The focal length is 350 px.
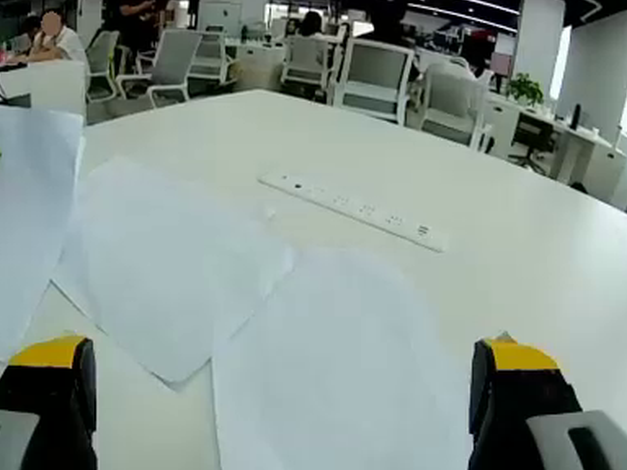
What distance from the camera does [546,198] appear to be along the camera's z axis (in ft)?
2.21

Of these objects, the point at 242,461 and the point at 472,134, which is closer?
the point at 242,461

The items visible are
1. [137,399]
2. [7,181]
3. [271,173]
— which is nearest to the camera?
[137,399]

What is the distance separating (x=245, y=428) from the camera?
0.672 ft

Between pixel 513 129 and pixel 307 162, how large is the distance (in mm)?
2764

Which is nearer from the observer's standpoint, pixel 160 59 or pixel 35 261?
pixel 35 261

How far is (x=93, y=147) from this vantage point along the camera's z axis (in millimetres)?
537

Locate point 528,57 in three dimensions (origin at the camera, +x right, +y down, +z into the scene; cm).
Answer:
(349.6, -262.4, 412.8)

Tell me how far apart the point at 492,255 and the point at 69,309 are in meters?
0.51

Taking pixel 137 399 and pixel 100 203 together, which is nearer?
pixel 137 399

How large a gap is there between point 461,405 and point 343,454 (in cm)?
10.7

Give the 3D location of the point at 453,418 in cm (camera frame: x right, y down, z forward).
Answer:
(11.2, 14.8, 22.9)

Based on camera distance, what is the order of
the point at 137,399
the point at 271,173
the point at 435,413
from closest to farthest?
the point at 137,399, the point at 435,413, the point at 271,173

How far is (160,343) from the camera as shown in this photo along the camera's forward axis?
0.818ft

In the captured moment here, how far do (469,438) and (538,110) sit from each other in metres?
3.39

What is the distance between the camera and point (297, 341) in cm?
28.1

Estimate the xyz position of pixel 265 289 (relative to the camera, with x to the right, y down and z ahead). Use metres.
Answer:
(-0.046, 0.053, 0.327)

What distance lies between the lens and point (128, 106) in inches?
78.55

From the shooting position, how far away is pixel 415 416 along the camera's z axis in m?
0.23

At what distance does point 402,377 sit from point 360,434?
0.217 feet

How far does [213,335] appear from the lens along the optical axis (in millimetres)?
268

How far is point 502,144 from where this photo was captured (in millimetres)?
2667

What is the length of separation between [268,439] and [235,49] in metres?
3.90
